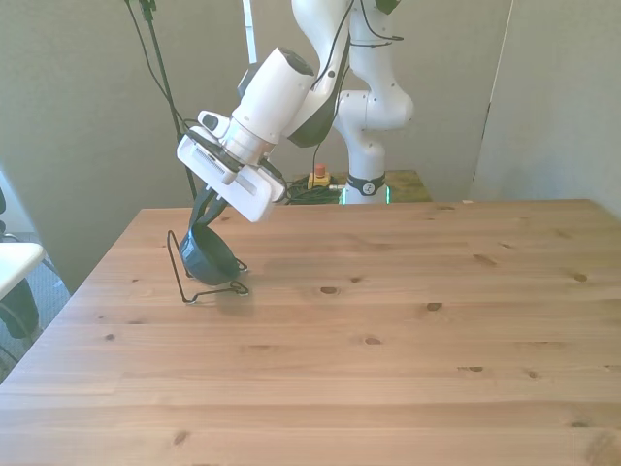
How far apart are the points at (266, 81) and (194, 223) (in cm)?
28.1
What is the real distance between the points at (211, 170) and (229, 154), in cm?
5.3
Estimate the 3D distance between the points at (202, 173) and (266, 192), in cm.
12.7
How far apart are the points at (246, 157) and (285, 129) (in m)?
0.12
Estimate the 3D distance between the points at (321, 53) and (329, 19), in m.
0.06
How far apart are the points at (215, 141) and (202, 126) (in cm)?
3.7
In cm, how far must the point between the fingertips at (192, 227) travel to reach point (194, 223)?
1.9
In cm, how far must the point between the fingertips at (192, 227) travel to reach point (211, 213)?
5.2
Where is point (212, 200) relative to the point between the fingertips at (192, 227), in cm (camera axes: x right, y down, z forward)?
4.5, -4.7, -3.5
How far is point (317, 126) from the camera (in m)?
0.68
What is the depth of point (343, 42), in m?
0.72
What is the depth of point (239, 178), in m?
0.64
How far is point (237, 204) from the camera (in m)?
0.64
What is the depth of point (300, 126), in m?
0.68
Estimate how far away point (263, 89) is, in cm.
56.8
